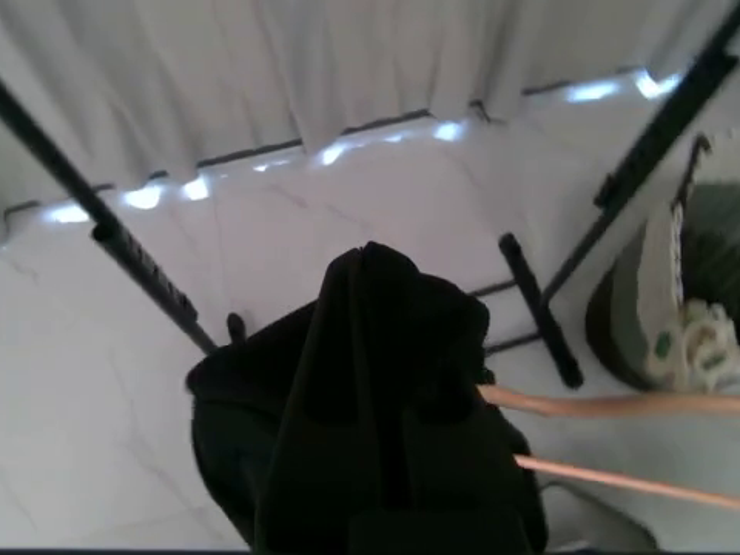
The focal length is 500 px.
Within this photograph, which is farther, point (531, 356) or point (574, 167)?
point (574, 167)

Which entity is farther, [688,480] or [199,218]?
[199,218]

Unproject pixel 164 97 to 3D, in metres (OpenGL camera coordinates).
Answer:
(-0.514, 0.450, -1.211)

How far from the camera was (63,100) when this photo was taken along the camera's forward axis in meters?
1.10

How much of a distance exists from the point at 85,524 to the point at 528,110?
5.179 ft

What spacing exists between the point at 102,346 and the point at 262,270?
44.4 centimetres

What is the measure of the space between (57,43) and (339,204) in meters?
0.75

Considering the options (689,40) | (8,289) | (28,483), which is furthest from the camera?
(689,40)

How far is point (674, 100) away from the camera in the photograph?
0.65 metres

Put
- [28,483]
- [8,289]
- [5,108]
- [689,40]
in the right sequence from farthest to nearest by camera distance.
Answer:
[689,40]
[8,289]
[28,483]
[5,108]

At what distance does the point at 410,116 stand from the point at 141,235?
843 millimetres

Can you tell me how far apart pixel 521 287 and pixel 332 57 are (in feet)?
2.45

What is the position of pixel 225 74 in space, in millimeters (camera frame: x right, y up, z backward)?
(-366, 514, -1243)

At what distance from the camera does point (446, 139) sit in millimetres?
1484

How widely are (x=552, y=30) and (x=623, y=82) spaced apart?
0.37 meters

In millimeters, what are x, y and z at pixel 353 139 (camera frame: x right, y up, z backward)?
(-49, 402, -1469)

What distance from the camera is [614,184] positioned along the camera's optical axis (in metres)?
0.81

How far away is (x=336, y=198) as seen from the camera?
139.6 centimetres

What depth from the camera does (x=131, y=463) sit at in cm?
108.2

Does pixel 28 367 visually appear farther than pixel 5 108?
Yes

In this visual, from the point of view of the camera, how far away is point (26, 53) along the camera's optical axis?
3.190 ft

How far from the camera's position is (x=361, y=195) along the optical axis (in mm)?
1402

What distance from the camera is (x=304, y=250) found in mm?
1326
